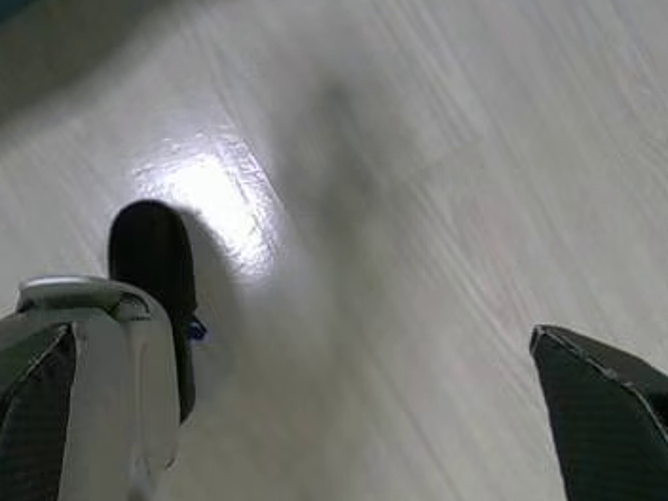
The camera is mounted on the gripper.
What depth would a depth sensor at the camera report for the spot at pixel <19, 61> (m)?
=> roughly 0.590 meters
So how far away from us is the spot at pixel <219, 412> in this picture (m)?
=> roughly 0.641 meters
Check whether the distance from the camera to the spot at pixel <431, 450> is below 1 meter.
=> yes
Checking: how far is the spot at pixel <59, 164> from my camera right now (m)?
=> roughly 0.604 meters
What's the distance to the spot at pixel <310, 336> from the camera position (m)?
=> roughly 0.646 meters
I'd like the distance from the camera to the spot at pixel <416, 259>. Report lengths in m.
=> roughly 0.653 meters
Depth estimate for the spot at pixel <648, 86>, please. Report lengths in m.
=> roughly 0.667 meters
